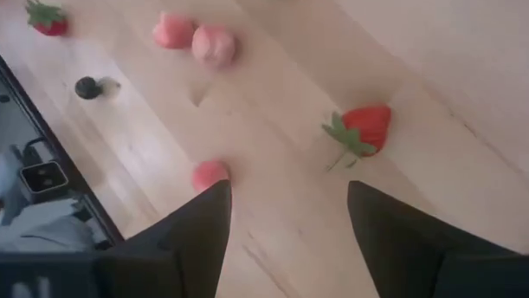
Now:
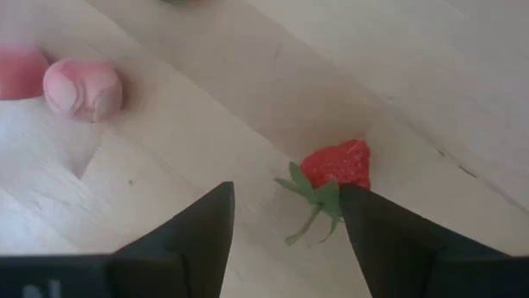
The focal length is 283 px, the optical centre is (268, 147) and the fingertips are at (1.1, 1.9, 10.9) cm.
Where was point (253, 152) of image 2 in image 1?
[312, 101]
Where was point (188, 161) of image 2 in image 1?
[268, 103]
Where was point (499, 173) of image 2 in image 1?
[495, 134]
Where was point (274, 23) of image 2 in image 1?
[345, 14]
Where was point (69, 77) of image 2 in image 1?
[207, 35]
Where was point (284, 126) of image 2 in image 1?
[337, 85]
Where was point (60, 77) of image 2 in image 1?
[202, 34]
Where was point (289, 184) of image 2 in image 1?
[330, 129]
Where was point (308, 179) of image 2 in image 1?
[344, 127]
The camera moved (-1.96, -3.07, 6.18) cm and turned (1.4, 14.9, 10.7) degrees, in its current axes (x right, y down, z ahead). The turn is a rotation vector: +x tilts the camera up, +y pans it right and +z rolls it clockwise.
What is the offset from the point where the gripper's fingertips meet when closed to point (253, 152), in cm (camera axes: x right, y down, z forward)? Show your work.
Match in image 1: (312, 101)
Lens distortion: small
With the camera's turn undone = (312, 101) rotated by (-1.4, -14.9, -10.7) degrees = (230, 108)
Shift in y = 108 - 152 = -44 px
Pixels from centre = 108 - 147 = -39 px
Depth = (focal length · move down - pixels from centre · move ahead) / shift = (283 · (-3.07) - (-39) · 6.18) / (-44) = (-868.81 - (-241.02)) / (-44) = -627.79 / (-44) = 14.3 cm
Right of the camera = (x - centre x) · depth / focal length = (253 - 268) · 14.3 / 283 = -0.8 cm
Down from the camera = (y - centre y) · depth / focal length = (152 - 147) · 14.3 / 283 = 0.3 cm
Offset = (right, down, depth) - fingertips = (-0.8, 0.3, 14.3) - (1.1, 1.9, 10.9) = (-1.9, -1.6, 3.4) cm
Between the fingers? no
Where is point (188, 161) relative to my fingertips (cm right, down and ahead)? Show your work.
Match in image 1: (268, 103)
Lens distortion: small
With the camera's turn undone = (268, 103) rotated by (-1.4, -14.9, -10.7) degrees = (185, 116)
Shift in y = 116 - 161 = -45 px
Pixels from centre = 116 - 147 = -31 px
Depth = (focal length · move down - pixels from centre · move ahead) / shift = (283 · (-3.07) - (-31) · 6.18) / (-45) = (-868.81 - (-191.58)) / (-45) = -677.23 / (-45) = 15.0 cm
Right of the camera = (x - centre x) · depth / focal length = (188 - 268) · 15.0 / 283 = -4.2 cm
Down from the camera = (y - centre y) · depth / focal length = (161 - 147) · 15.0 / 283 = 0.7 cm
Offset = (right, down, depth) - fingertips = (-4.2, 0.7, 15.0) - (1.1, 1.9, 10.9) = (-5.3, -1.2, 4.1) cm
Between the fingers? no
